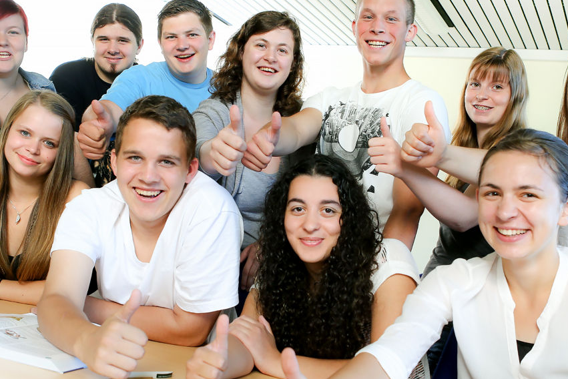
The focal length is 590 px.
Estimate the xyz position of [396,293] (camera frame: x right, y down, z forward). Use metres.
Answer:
(0.32, 0.30, 1.66)

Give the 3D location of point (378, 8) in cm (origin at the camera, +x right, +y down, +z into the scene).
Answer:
(34, -64, 209)

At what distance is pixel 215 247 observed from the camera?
68.4 inches

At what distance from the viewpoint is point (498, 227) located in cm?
136

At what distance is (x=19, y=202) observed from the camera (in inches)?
86.8

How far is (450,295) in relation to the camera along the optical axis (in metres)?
1.44

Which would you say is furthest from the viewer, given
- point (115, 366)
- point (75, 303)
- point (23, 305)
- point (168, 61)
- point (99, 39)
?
point (99, 39)

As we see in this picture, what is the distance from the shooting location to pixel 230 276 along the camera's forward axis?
5.75 ft

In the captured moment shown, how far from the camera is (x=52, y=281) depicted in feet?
5.50

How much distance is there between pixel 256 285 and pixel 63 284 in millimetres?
556

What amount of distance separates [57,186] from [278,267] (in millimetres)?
911

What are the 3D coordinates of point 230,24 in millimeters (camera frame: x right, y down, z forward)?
(-638, -1977, 7160)

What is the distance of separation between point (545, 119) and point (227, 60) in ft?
15.6

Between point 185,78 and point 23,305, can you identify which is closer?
point 23,305

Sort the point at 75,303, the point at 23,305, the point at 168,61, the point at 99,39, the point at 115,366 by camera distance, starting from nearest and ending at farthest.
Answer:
the point at 115,366, the point at 75,303, the point at 23,305, the point at 168,61, the point at 99,39

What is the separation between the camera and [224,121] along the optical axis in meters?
2.14

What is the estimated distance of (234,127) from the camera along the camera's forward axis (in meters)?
1.74

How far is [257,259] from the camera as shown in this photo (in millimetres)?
1928

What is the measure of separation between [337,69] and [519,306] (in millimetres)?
6077

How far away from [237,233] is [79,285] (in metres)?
0.48

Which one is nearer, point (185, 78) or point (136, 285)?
point (136, 285)

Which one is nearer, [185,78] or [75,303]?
[75,303]

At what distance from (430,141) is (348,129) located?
0.51 metres
